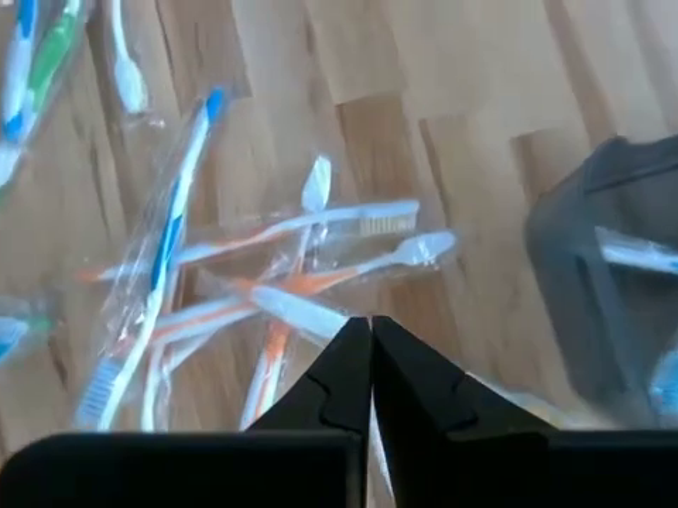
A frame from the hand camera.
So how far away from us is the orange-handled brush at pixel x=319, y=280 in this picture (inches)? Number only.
9.4
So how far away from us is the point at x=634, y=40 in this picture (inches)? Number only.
10.3
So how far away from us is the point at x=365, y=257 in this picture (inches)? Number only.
9.5
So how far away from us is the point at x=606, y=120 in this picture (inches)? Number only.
10.1
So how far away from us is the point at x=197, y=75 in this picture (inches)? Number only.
10.4
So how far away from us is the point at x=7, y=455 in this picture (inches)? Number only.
9.6
